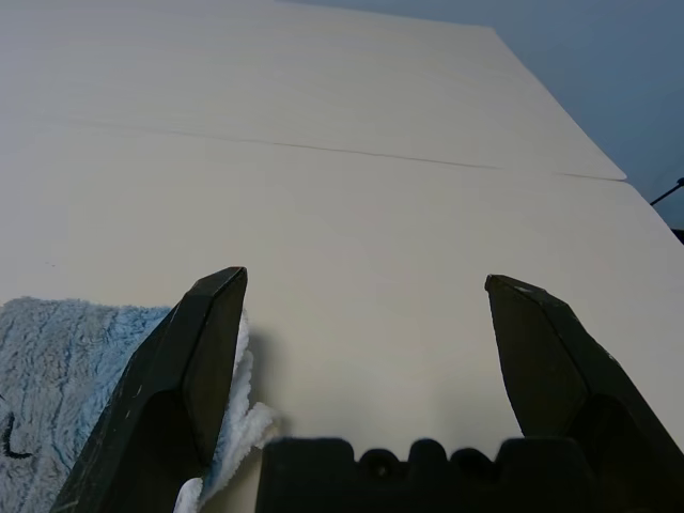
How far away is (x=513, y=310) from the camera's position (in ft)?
0.35

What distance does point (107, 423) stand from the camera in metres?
0.07

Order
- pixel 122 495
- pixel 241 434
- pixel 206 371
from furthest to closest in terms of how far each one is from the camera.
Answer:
pixel 241 434, pixel 206 371, pixel 122 495

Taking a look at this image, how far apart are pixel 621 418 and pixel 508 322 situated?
0.04 metres

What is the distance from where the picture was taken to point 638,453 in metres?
0.07

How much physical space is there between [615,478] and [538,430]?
0.02m

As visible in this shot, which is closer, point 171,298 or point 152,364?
point 152,364

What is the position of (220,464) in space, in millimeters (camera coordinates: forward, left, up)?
(156, 43, -78)

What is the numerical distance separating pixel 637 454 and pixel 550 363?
0.074 feet

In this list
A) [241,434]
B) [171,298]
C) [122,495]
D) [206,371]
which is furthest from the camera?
[171,298]

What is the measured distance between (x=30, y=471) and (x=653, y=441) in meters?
0.19

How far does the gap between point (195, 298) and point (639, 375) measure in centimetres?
23.0

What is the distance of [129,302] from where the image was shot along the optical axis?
222 millimetres

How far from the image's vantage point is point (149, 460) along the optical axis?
6.5 centimetres

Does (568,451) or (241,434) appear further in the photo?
(241,434)

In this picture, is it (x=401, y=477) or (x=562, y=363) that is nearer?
(x=401, y=477)

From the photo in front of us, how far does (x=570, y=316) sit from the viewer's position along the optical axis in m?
0.09

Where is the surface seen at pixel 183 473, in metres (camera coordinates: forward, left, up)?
(0.078, 0.028, -0.041)

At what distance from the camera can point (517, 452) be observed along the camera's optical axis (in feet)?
0.20

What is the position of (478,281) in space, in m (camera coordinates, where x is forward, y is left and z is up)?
(0.258, -0.087, -0.015)

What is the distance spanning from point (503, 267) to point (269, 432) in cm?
17.7

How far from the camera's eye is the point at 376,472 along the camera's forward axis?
0.06 m

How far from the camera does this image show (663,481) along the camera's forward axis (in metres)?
0.06
